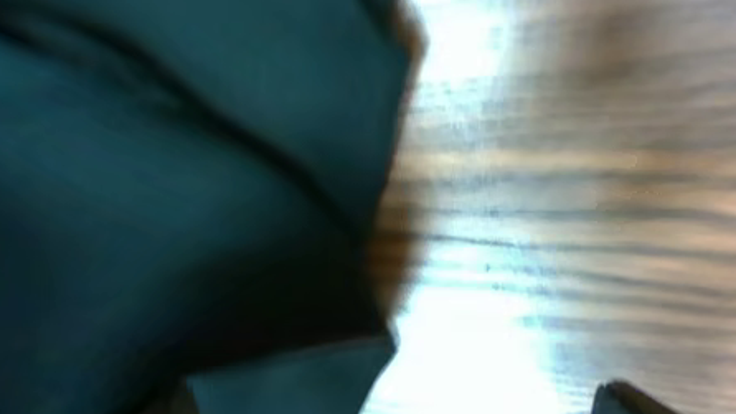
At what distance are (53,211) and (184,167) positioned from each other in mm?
31

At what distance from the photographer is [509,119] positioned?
0.391 ft

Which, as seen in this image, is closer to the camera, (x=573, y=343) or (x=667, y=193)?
(x=667, y=193)

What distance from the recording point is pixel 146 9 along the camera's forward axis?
0.405ft

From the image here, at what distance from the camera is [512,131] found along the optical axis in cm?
12.0

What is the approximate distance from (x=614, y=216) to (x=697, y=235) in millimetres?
18

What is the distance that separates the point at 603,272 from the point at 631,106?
1.59 inches

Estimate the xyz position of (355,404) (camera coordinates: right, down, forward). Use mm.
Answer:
(-3, 55, 148)

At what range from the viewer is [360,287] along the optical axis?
0.135m

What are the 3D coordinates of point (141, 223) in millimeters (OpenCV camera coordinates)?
(-51, 4, 122)

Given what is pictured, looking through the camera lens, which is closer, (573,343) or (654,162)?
(654,162)

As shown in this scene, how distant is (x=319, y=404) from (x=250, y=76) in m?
0.084

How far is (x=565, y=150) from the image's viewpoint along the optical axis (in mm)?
118

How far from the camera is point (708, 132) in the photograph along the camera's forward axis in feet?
0.356

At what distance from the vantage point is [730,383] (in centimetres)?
12.8

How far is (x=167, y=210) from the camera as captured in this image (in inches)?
4.81

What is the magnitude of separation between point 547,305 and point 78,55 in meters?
0.127

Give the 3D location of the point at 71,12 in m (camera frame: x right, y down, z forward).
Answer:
(-0.068, -0.045, 0.126)

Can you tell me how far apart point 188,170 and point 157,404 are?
5.7 centimetres

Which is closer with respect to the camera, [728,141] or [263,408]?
[728,141]

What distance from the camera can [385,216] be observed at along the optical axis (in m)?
0.136
